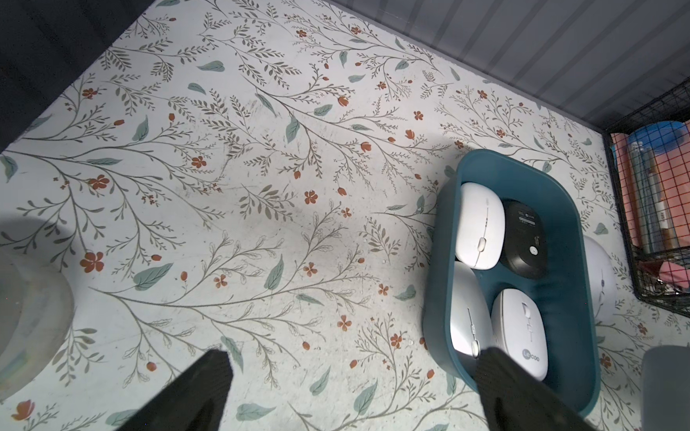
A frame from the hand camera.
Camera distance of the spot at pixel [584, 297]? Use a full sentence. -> Looking through the camera, the spot at pixel [584, 297] is about 10.8 inches away.
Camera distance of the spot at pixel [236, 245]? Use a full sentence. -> Looking through the camera, the spot at pixel [236, 245] is about 10.8 inches away.
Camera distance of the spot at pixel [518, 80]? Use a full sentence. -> Looking through the camera, the spot at pixel [518, 80] is about 19.3 inches away.
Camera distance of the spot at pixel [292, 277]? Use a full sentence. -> Looking through the camera, the spot at pixel [292, 277] is about 10.8 inches away.
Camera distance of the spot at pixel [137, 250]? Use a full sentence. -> Looking through the camera, the spot at pixel [137, 250] is about 9.9 inches away.
